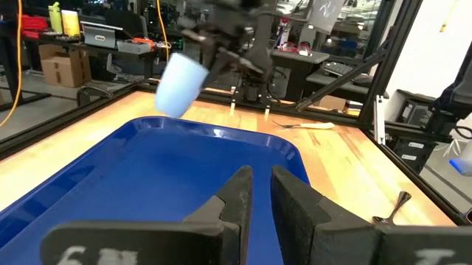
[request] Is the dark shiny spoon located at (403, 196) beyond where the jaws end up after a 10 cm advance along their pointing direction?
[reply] Yes.
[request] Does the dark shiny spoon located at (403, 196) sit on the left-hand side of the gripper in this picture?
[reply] No.
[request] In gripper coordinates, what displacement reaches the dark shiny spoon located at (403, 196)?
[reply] 29.3 cm to the right, 19.9 cm down, 27.4 cm forward.
